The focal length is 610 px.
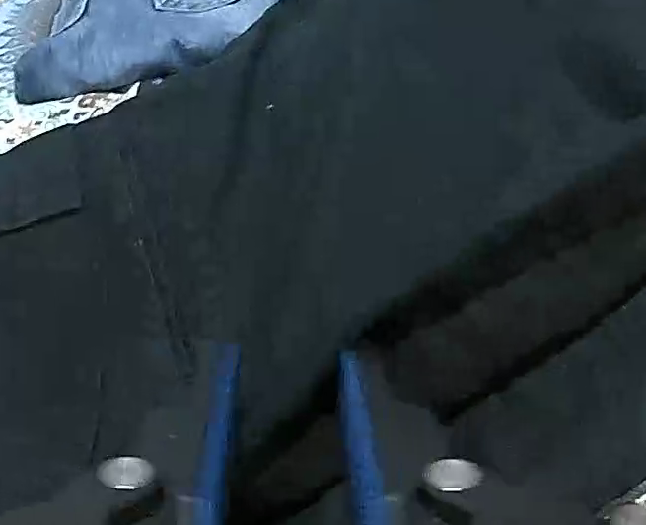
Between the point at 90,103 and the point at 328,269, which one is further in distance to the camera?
the point at 90,103

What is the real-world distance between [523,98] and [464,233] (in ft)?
0.174

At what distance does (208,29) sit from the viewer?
1.099 ft

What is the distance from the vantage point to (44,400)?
0.172 m

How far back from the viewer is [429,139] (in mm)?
161

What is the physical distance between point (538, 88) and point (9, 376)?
186 millimetres

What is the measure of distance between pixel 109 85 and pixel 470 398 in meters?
0.276

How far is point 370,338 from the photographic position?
0.127m

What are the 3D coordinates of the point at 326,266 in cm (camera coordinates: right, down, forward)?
(0.1, 0.1, 15.1)

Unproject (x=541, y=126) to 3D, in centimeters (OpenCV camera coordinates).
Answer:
(5.8, -3.5, 15.1)

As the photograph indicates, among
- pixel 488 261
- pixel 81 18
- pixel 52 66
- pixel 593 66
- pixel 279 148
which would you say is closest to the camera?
pixel 488 261

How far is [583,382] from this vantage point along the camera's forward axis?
12.6cm

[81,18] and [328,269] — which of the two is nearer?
[328,269]

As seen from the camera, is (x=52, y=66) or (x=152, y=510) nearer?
(x=152, y=510)

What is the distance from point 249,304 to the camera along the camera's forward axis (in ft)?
0.566

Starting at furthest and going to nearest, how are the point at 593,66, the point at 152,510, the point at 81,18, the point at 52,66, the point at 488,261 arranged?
the point at 81,18 > the point at 52,66 > the point at 593,66 > the point at 488,261 > the point at 152,510

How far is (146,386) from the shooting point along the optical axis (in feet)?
0.558

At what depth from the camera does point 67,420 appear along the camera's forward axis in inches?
6.55

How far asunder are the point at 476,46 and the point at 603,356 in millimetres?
100

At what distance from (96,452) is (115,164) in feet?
0.373

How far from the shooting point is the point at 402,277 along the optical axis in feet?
0.433

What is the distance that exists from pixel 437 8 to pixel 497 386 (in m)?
0.125

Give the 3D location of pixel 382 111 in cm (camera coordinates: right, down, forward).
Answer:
(1.8, -4.4, 17.4)
